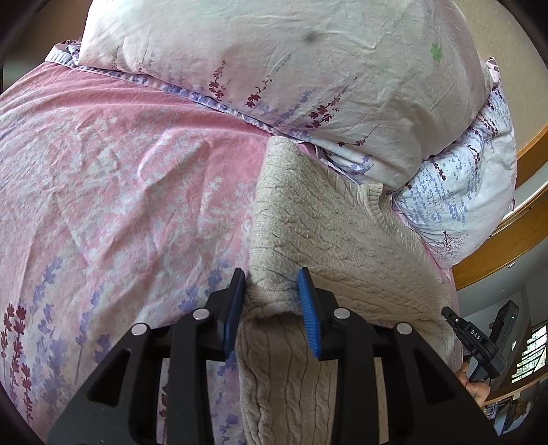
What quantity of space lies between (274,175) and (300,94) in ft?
0.270

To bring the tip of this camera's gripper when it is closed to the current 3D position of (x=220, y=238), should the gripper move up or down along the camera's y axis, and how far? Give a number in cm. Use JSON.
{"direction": "up", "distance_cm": 2.5}

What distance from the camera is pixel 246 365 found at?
9.6 cm

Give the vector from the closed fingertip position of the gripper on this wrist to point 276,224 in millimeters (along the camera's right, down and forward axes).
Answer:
(2, -35, 9)

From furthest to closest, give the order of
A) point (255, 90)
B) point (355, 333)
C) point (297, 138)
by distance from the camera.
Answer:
1. point (297, 138)
2. point (255, 90)
3. point (355, 333)

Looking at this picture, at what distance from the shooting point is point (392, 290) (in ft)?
0.562

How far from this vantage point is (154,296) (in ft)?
0.312

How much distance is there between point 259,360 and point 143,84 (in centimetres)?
26.7

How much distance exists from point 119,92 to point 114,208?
13.0cm

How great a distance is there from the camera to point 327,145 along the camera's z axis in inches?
9.12

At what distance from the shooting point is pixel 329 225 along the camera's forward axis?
0.571 feet

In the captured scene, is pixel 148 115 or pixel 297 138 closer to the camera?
pixel 148 115

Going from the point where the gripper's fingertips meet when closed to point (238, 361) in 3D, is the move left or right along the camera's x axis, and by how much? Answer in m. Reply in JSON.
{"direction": "left", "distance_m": 0.019}

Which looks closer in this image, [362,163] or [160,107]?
[160,107]

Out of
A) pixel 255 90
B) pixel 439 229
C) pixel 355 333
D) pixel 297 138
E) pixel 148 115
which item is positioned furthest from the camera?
pixel 439 229

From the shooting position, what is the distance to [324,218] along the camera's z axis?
174mm

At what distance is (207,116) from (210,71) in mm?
50

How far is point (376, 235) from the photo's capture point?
22.9 centimetres

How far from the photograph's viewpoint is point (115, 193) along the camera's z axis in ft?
0.343

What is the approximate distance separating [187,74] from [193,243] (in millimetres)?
150

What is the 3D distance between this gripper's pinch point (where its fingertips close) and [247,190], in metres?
0.077

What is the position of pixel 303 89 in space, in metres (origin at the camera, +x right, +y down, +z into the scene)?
(0.028, -0.119, 0.158)

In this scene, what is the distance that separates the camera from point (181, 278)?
10.9 centimetres

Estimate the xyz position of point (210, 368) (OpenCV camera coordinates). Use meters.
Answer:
(-0.035, 0.081, 0.093)

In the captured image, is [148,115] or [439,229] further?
[439,229]

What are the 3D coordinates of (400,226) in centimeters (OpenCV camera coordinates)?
(23.2, 0.5, 33.1)

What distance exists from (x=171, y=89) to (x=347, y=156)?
220mm
